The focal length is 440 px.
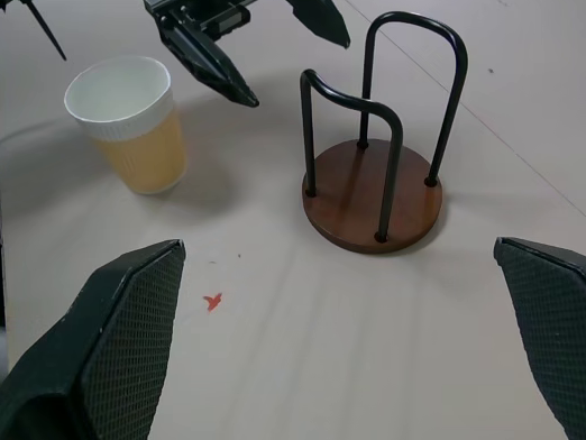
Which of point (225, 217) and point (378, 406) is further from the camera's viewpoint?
point (225, 217)

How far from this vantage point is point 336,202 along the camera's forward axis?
0.32m

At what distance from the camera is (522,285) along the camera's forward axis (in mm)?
93

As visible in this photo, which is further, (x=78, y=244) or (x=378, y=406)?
(x=78, y=244)

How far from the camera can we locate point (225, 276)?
0.30 m

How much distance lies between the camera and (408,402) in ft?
0.83

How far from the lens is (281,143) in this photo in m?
0.37

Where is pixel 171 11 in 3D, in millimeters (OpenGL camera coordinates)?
(-69, 118, -247)

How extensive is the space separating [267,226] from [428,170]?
0.425 feet

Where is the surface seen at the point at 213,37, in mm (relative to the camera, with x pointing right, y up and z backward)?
(-53, 122, -292)

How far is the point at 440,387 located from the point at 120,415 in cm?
23.0

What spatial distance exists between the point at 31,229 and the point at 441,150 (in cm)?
31.0

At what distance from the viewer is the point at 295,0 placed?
0.29 m

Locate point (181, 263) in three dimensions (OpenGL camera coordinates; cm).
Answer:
(-2.5, -1.0, -10.1)

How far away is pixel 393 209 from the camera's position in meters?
0.32

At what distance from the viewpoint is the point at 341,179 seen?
0.34 m

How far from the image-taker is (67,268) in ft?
1.04

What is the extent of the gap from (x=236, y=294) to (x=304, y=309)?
47 mm

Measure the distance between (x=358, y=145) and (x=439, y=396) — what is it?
191mm

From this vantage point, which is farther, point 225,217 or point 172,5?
point 225,217

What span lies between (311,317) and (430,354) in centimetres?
7.5
